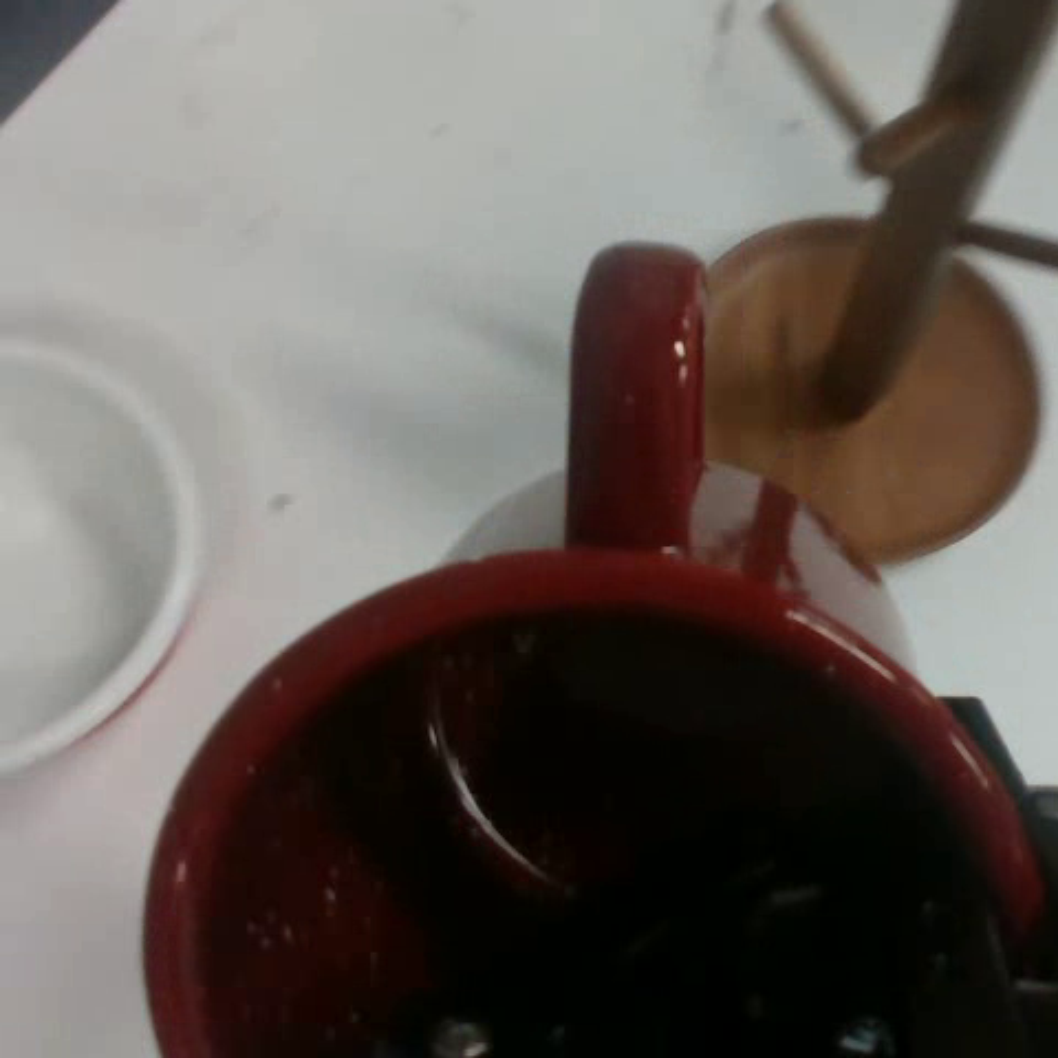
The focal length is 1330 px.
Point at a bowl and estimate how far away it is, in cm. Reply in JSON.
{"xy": [78, 552], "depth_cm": 46.2}
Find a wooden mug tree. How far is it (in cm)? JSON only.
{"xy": [909, 331], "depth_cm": 45.7}
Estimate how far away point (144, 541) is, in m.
0.46
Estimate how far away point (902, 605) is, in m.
0.50
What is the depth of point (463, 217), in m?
0.54
